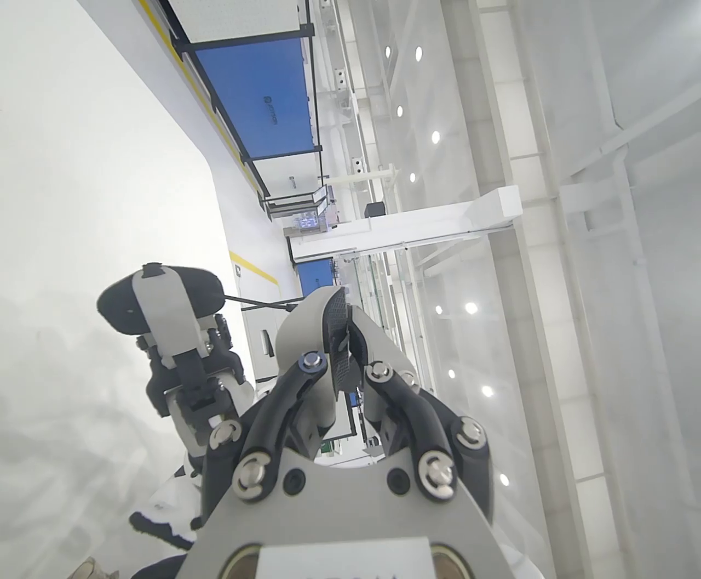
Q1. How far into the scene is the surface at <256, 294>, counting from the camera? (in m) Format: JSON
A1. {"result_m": 2.32}

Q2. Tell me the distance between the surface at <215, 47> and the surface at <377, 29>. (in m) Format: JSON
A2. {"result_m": 5.00}

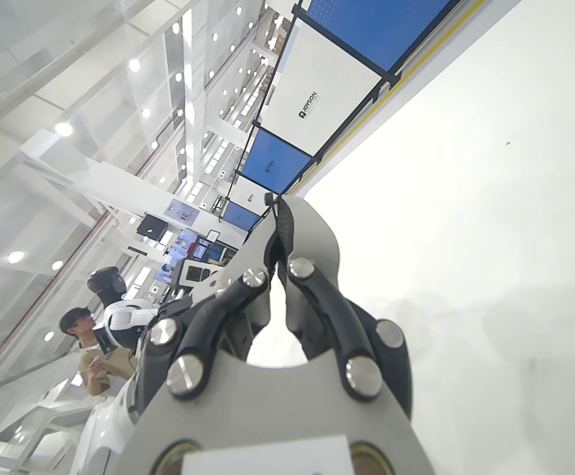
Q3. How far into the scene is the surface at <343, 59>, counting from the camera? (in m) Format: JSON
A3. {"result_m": 1.85}

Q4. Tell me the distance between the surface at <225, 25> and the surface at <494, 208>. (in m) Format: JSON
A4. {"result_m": 8.44}

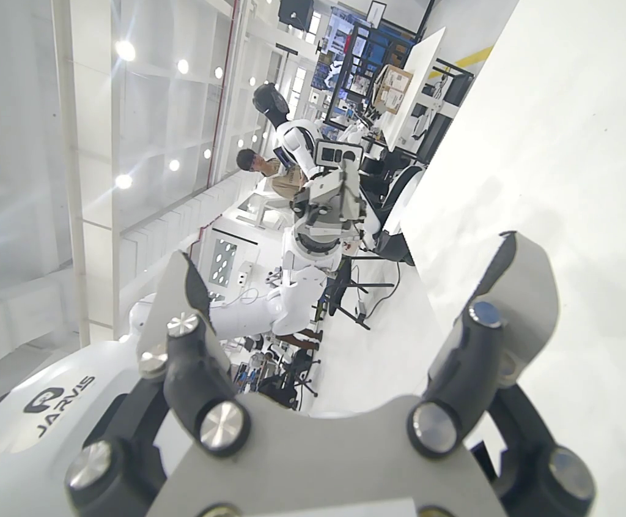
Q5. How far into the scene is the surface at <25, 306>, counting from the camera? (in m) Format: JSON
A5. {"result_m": 3.90}

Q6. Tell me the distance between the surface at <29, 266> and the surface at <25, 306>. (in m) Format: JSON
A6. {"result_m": 0.53}

